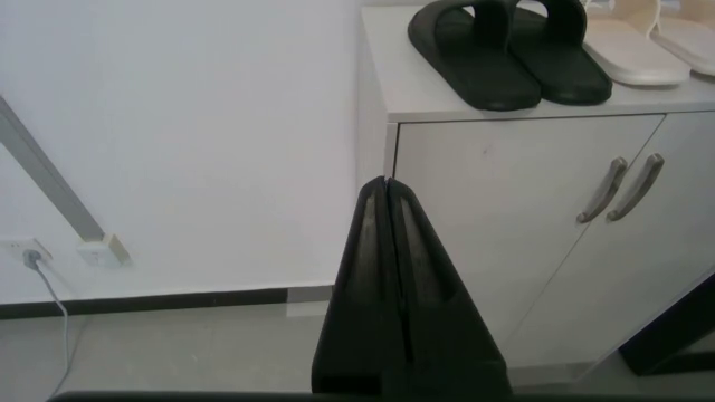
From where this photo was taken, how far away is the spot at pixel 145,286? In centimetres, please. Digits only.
86.9
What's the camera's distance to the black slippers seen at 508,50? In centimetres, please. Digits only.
34.7
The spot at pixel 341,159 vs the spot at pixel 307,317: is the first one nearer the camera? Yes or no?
Yes.
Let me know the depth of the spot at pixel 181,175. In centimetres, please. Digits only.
65.0
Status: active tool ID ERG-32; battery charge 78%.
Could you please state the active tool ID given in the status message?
The active tool ID is ERG-32.
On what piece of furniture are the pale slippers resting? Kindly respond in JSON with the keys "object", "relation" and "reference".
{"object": "pale slippers", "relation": "on", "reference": "white cabinet"}
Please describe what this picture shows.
The picture shows a closed dark gripper in front of a white cabinet with a black pair and a pale pair of slippers on top, beside a plain white wall with a power outlet.
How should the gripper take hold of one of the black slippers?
It should open its fingers, grasp the slipper gently by the edge of its strap, and lift it slowly.
